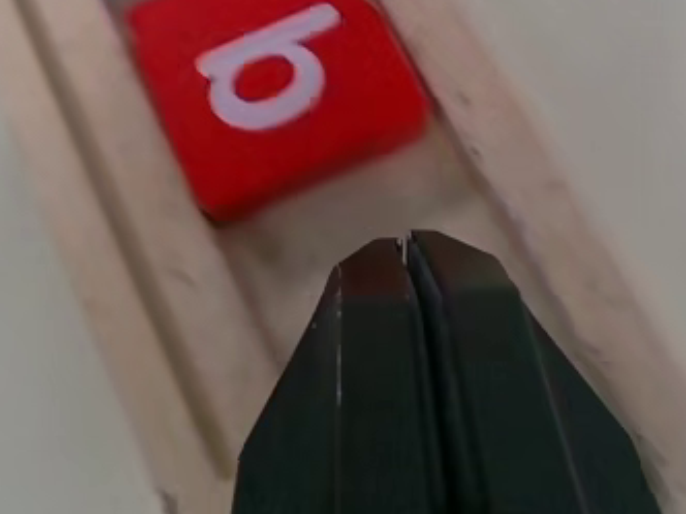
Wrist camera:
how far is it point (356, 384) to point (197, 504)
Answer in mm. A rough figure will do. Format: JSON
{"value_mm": 35}
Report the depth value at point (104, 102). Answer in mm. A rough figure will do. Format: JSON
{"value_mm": 102}
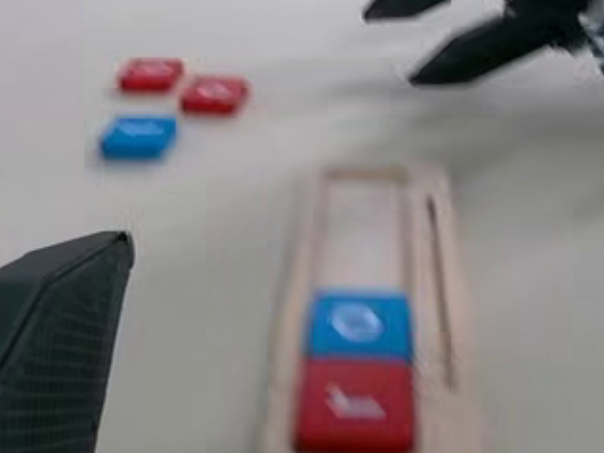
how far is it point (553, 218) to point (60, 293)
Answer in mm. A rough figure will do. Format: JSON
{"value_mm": 252}
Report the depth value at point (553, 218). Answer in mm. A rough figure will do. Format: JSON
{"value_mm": 296}
